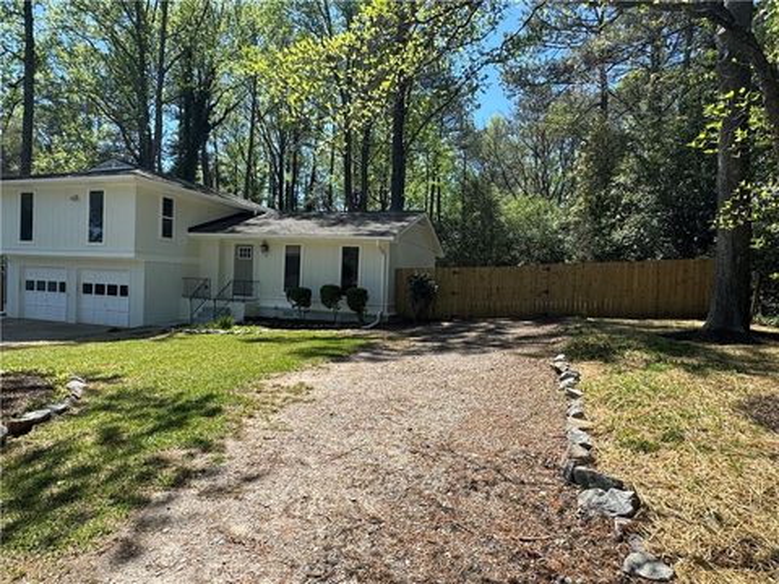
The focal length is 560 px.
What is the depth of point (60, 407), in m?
5.62
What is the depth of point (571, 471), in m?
3.88
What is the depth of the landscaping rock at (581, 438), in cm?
441.6
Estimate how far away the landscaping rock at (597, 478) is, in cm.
370.3
